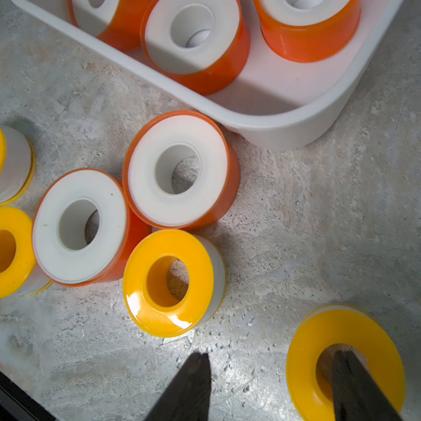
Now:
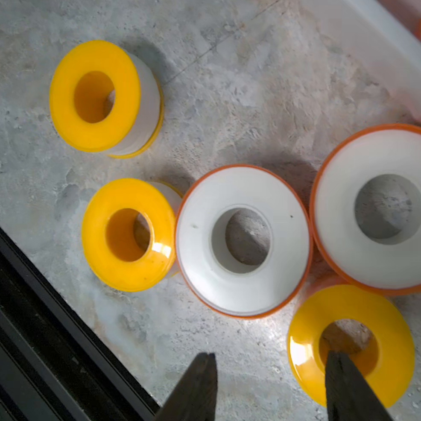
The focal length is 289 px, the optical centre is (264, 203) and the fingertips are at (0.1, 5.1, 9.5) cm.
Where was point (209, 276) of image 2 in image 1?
[58, 258]
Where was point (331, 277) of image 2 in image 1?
[150, 232]
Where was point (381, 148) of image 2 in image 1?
[164, 131]
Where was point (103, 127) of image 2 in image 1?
out of view
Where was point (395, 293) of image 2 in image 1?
[201, 231]
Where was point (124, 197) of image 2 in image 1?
out of view
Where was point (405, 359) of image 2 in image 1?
[206, 273]
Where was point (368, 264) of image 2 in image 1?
[170, 212]
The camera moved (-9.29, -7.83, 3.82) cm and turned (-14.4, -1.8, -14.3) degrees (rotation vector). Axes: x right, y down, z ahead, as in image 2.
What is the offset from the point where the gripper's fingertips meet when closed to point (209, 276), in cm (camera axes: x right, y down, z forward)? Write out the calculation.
Same point in image 1: (58, 258)
Lens distortion: small
Without the rotation = (58, 258) rotated by (14.4, 1.8, 14.3) degrees = (72, 135)
Disparity in y = 135 - 276 = -141 px
Pixels from centre = 135 - 203 = -68 px
Depth = (focal length * move down - pixels from centre * move ahead) / disparity = (289 * (-7.83) - (-68) * 3.82) / (-141) = (-2262.87 - (-259.76)) / (-141) = -2003.11 / (-141) = 14.2 cm
Right of the camera ~ -2.7 cm
Down from the camera ~ 3.3 cm
Offset = (right, down, depth) - fingertips = (-2.7, 3.3, 14.2) - (0.1, 5.1, 9.5) = (-2.8, -1.8, 4.7) cm
Is that point where the fingertips would close? no
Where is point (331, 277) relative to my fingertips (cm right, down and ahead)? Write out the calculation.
Same point in image 1: (150, 232)
Lens distortion: small
Without the rotation = (150, 232) rotated by (14.4, 1.8, 14.3) degrees = (164, 131)
Disparity in x = 164 - 331 = -167 px
Pixels from centre = 164 - 264 = -100 px
Depth = (focal length * move right - pixels from centre * move ahead) / disparity = (289 * (-9.29) - (-100) * 3.82) / (-167) = (-2684.81 - (-382)) / (-167) = -2302.81 / (-167) = 13.8 cm
Right of the camera ~ 3.2 cm
Down from the camera ~ 3.3 cm
Offset = (right, down, depth) - fingertips = (3.2, 3.3, 13.8) - (0.1, 5.1, 9.5) = (3.1, -1.8, 4.3) cm
Is that point where the fingertips would close? no
